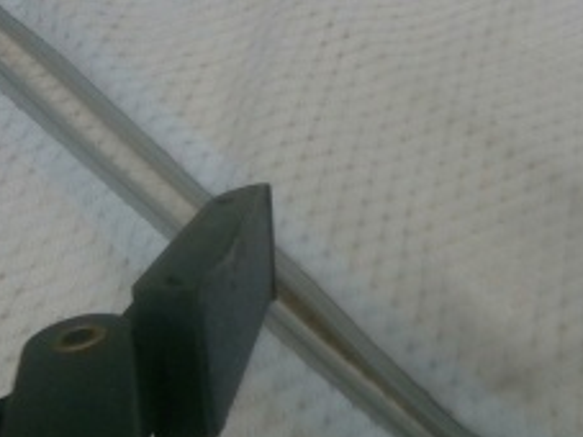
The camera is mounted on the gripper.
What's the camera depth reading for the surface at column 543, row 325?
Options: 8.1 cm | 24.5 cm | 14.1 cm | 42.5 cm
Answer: 14.1 cm
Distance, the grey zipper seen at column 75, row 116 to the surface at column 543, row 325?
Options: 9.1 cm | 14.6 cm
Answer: 14.6 cm
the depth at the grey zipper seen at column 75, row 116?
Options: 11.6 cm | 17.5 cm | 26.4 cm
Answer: 17.5 cm
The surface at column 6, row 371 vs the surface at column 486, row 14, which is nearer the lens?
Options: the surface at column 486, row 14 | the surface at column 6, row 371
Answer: the surface at column 6, row 371
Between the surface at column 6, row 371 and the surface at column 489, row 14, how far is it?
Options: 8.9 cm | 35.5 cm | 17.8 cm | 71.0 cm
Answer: 17.8 cm
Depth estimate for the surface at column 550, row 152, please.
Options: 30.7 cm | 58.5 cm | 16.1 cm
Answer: 16.1 cm
